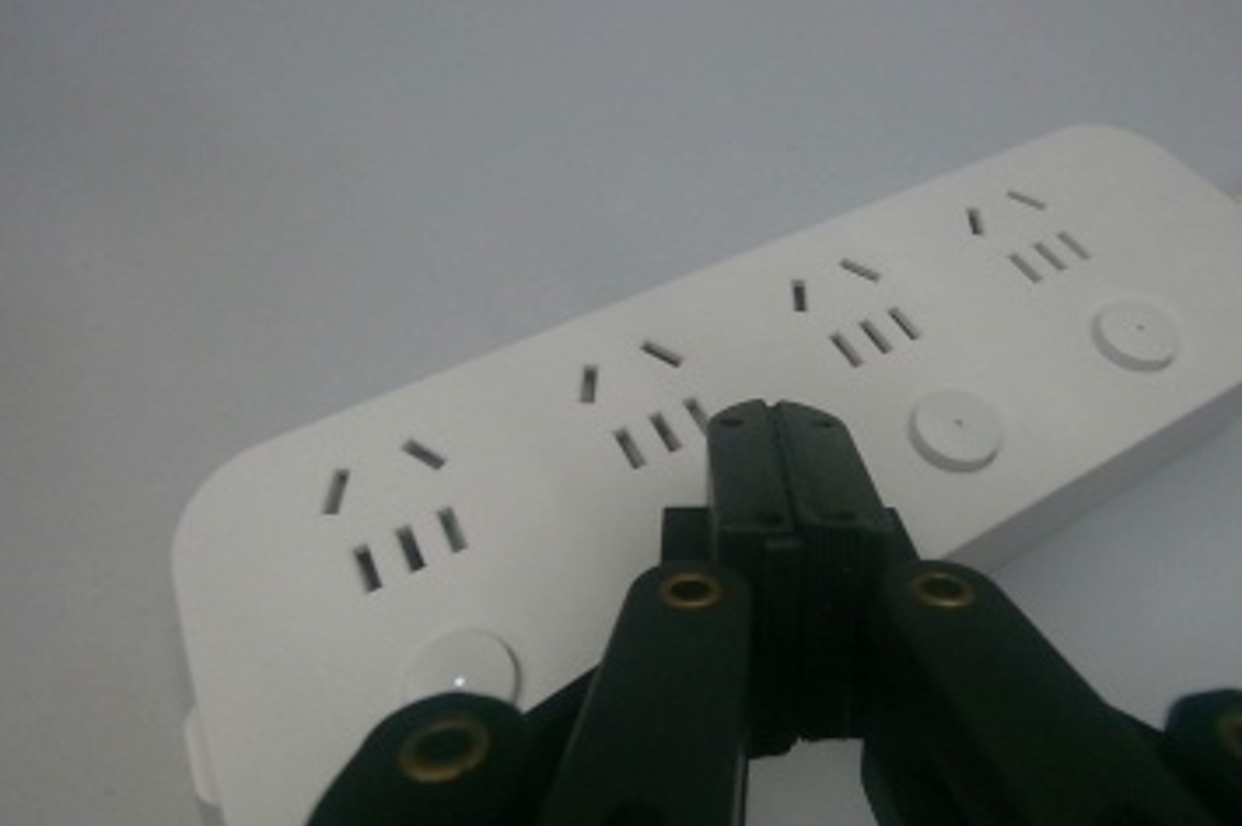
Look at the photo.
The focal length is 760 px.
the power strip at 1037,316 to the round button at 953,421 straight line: 31 millimeters
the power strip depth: 137 millimeters
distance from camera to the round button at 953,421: 123 millimeters
